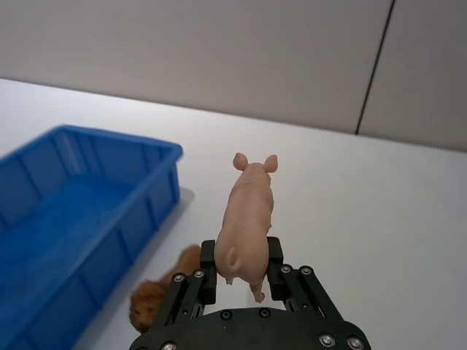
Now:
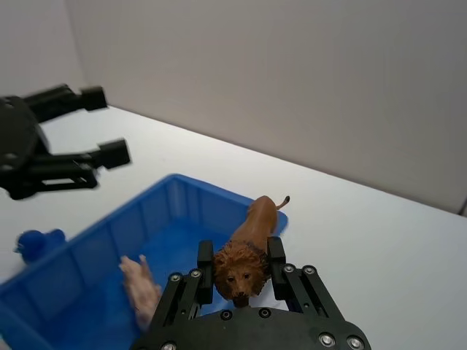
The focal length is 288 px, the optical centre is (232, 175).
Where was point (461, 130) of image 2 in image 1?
[344, 52]
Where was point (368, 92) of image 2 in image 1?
[260, 25]
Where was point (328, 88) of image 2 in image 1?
[223, 25]
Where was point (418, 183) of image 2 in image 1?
[318, 111]
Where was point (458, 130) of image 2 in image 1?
[342, 52]
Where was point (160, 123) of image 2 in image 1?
[60, 90]
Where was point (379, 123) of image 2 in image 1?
[275, 56]
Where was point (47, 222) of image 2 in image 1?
out of view
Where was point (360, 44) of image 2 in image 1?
out of view
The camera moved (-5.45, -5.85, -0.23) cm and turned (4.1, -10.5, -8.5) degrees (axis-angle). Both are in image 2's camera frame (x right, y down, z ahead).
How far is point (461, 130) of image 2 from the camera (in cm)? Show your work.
In image 1: (344, 52)
Lens distortion: small
Corrected for the turn = (344, 52) rotated by (-4.1, 10.5, 8.5) degrees = (423, 88)
Parallax in y = 88 − 130 = -42 px
Pixels from centre = 88 − 175 = -87 px
Depth = (focal length × move down − pixels from centre × move ahead) ÷ parallax = (288 × (-5.85) − (-87) × (-0.23)) ÷ (-42) = (-1684.8 − 20.01) ÷ (-42) = -1704.81 ÷ (-42) = 40.6 cm
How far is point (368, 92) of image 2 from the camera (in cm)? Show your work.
In image 1: (260, 25)
Lens distortion: small
Corrected for the turn = (260, 25) rotated by (-4.1, 10.5, 8.5) degrees = (334, 54)
Parallax in y = 54 − 92 = -38 px
Pixels from centre = 54 − 175 = -121 px
Depth = (focal length × move down − pixels from centre × move ahead) ÷ parallax = (288 × (-5.85) − (-121) × (-0.23)) ÷ (-38) = (-1684.8 − 27.83) ÷ (-38) = -1712.63 ÷ (-38) = 45.1 cm
